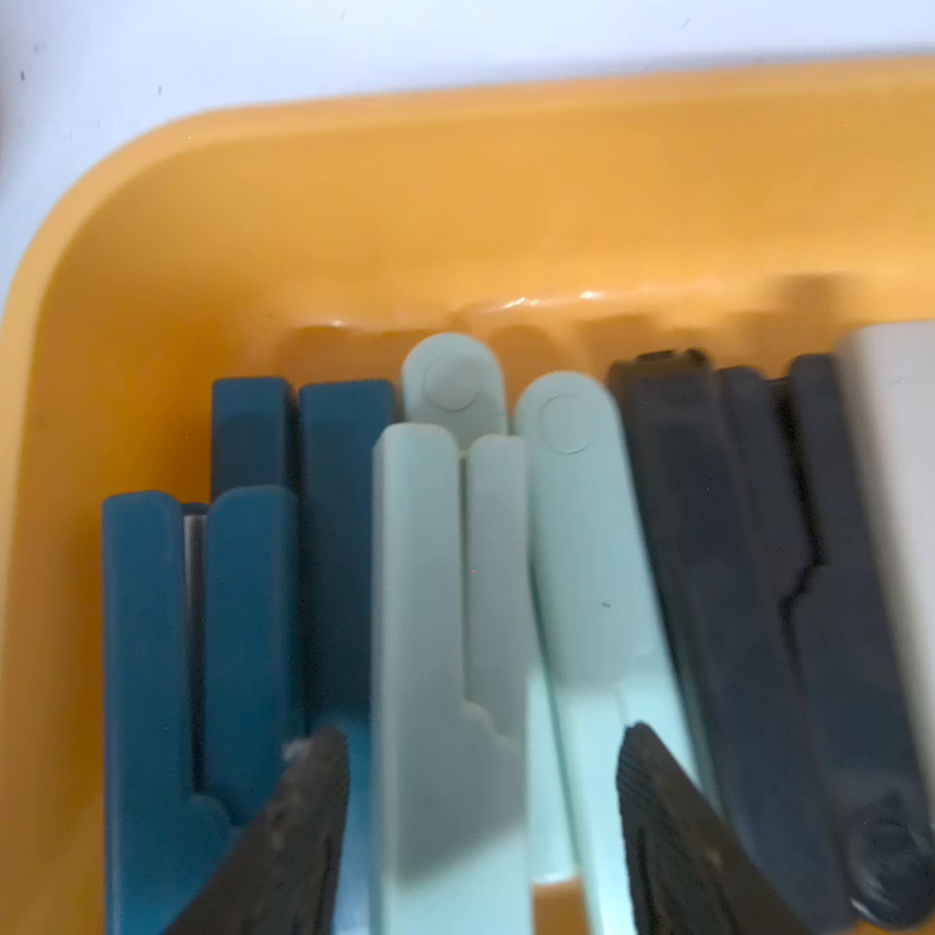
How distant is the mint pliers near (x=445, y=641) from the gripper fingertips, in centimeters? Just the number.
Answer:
2.7
